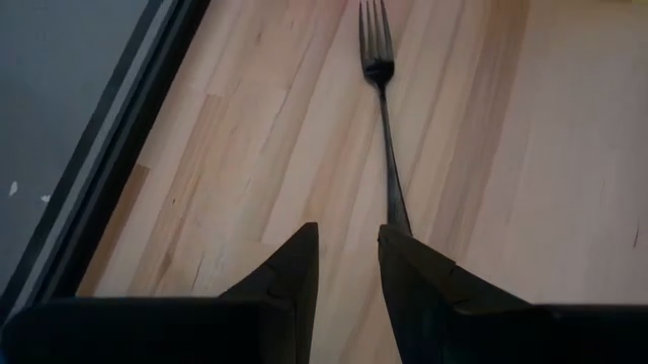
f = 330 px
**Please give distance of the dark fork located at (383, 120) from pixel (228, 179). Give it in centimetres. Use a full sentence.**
As the crow flies, the dark fork located at (383, 120) to pixel (228, 179) is 13.0 centimetres.

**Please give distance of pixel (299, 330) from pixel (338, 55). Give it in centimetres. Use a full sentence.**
As the crow flies, pixel (299, 330) to pixel (338, 55) is 25.0 centimetres.

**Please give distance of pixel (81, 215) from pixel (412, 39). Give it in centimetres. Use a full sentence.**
As the crow flies, pixel (81, 215) to pixel (412, 39) is 30.0 centimetres.

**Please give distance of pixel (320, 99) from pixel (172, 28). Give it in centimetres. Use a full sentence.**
As the crow flies, pixel (320, 99) to pixel (172, 28) is 15.1 centimetres.

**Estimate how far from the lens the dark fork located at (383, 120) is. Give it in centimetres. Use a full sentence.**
The z-distance from the camera to the dark fork located at (383, 120) is 24.9 centimetres.

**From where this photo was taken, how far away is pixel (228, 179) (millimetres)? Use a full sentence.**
The camera is separated from pixel (228, 179) by 261 millimetres.

